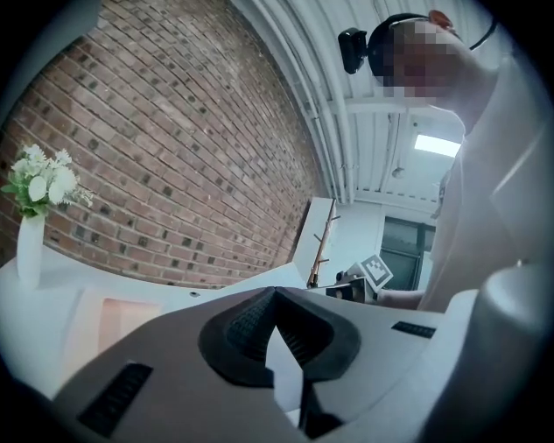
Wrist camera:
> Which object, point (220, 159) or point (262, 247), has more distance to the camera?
Of point (220, 159) and point (262, 247), the more distant from the viewpoint is point (262, 247).
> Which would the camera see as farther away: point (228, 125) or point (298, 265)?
Between point (228, 125) and point (298, 265), the one lying at greater depth is point (298, 265).
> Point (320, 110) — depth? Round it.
The camera is separated from point (320, 110) by 115cm.
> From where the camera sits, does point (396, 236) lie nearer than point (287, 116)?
No
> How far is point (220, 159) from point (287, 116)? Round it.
Between point (220, 159) and point (287, 116), the distance is 86cm.
